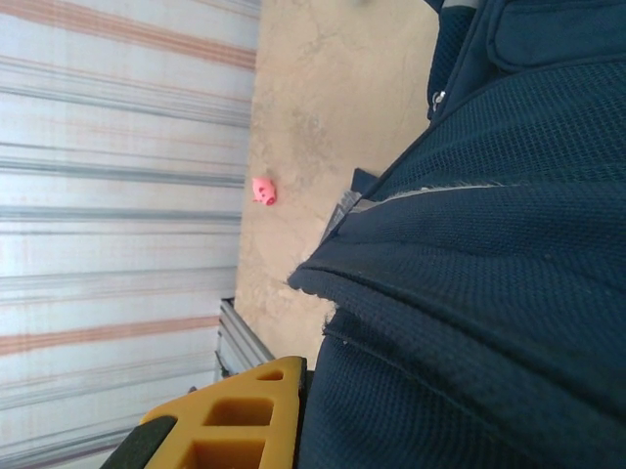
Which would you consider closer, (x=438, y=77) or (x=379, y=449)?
(x=379, y=449)

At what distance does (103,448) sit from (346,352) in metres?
0.868

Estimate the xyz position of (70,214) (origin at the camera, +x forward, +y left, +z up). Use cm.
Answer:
(61.5, 38.6, 2.9)

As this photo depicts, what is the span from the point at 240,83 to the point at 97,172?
0.286 metres

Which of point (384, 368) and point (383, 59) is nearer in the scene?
point (384, 368)

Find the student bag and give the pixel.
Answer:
(489, 245)

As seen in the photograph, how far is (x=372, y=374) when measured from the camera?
0.067 m

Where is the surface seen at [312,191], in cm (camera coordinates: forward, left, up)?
(49.5, -0.2, 5.2)

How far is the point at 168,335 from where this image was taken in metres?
0.766

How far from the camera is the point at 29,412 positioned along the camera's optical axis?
0.672 m

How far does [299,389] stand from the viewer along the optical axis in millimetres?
72

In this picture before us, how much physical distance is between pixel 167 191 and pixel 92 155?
0.425ft

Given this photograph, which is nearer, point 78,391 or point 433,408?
point 433,408

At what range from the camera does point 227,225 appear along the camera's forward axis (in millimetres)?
759

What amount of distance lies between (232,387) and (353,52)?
421mm

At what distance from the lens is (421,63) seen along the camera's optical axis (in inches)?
13.31

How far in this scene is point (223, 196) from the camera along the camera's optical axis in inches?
29.08

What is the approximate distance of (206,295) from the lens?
0.783m
